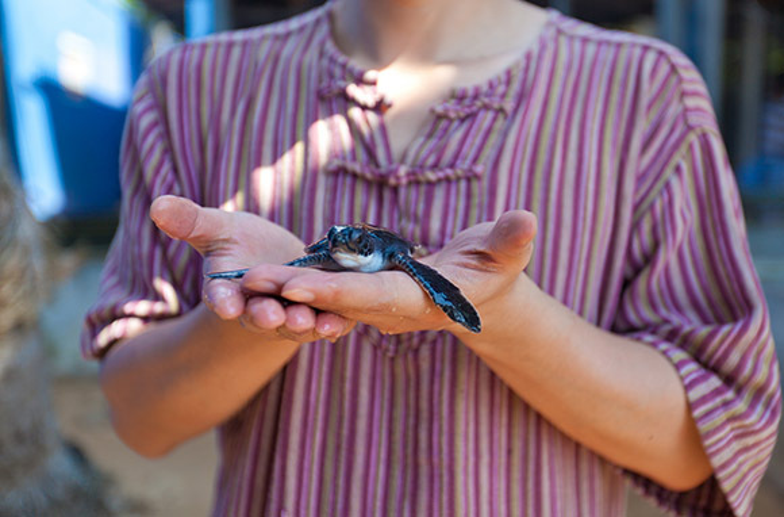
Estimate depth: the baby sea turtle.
61.3 cm

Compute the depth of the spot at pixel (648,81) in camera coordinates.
67.1 cm

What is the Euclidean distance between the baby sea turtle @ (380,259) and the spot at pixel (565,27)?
21.4 cm

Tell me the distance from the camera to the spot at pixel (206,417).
66.7 cm

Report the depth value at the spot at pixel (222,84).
72.0 cm

